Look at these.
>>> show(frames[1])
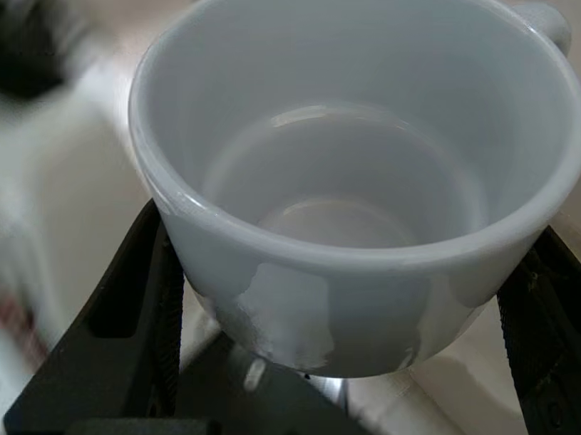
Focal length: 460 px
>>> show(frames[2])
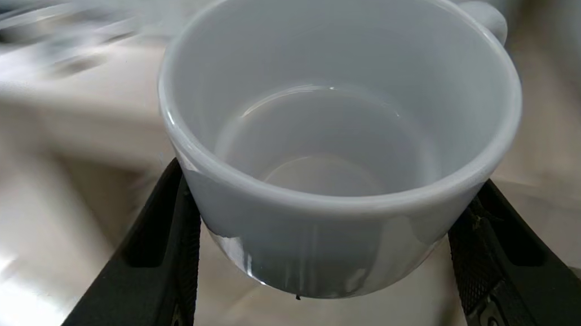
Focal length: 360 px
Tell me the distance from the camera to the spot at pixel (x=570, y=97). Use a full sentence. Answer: From where the picture was taken, the spot at pixel (x=570, y=97) is about 43.1 centimeters away.
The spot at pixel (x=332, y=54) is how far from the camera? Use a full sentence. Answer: The distance from the camera to the spot at pixel (x=332, y=54) is 12.3 centimeters.
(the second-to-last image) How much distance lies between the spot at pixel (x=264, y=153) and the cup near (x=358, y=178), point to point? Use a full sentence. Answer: The real-world distance between the spot at pixel (x=264, y=153) and the cup near (x=358, y=178) is approximately 2.8 centimeters.
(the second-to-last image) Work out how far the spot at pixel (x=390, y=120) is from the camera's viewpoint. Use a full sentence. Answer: The distance between the lens and the spot at pixel (x=390, y=120) is 12.7 centimeters.
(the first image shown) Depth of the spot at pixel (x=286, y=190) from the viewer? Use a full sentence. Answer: The spot at pixel (x=286, y=190) has a depth from the camera of 13.3 centimeters.
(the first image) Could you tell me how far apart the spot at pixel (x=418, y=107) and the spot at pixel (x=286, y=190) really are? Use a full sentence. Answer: The distance of the spot at pixel (x=418, y=107) from the spot at pixel (x=286, y=190) is about 4.2 centimeters.
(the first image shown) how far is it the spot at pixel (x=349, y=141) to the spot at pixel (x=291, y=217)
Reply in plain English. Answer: Straight-line distance, the spot at pixel (x=349, y=141) to the spot at pixel (x=291, y=217): 2.7 centimeters.
